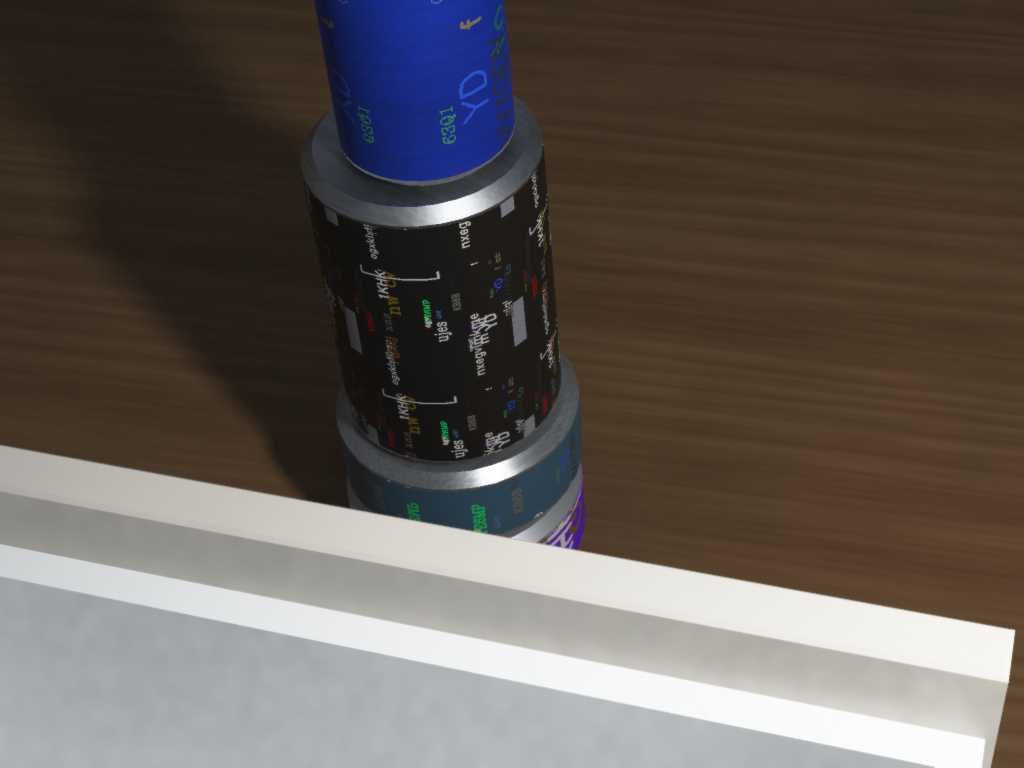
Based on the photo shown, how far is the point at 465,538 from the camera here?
350 mm

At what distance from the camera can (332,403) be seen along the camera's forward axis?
71.8 centimetres

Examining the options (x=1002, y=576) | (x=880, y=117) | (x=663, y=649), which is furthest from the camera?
(x=880, y=117)

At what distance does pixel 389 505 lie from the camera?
60.8cm

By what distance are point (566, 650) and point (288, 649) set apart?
5.8 cm

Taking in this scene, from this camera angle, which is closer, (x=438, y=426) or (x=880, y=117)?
(x=438, y=426)

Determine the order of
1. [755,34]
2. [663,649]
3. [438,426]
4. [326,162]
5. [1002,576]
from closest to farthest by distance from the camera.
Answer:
1. [663,649]
2. [326,162]
3. [438,426]
4. [1002,576]
5. [755,34]

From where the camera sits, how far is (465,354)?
55.5 centimetres

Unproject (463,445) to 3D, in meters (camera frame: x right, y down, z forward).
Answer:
(-0.016, 0.020, 0.583)

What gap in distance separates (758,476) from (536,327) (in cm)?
14.5

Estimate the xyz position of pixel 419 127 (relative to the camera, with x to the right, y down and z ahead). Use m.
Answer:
(-0.026, -0.072, 0.503)

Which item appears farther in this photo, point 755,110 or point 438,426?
point 755,110

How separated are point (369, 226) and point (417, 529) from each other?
185 mm

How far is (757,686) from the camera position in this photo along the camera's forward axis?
34.1 centimetres

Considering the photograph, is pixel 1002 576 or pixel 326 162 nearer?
pixel 326 162

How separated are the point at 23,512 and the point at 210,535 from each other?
4.4 centimetres

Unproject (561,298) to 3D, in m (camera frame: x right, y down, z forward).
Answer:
(0.021, -0.036, 0.751)

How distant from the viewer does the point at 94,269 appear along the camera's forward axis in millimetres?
787

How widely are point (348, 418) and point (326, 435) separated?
0.094m

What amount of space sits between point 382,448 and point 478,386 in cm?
5.3

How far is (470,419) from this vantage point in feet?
1.888

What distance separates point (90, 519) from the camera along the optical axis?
1.206 ft

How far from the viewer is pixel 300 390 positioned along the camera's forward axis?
72.4cm
